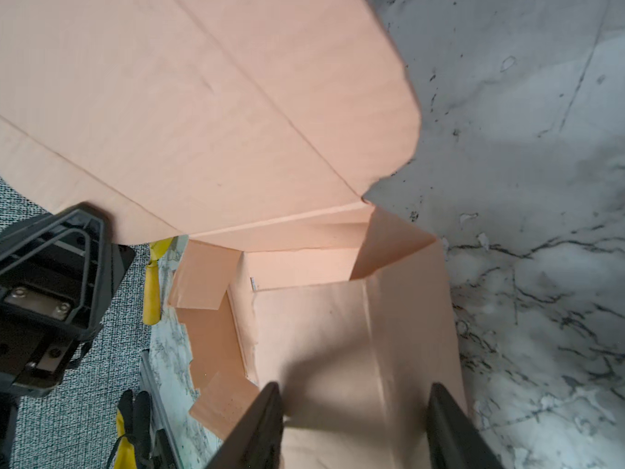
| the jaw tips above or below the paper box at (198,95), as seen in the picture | below |
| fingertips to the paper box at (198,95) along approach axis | 0.015 m |
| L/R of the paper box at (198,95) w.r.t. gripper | left |
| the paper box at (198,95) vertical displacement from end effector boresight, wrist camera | up by 0.081 m |
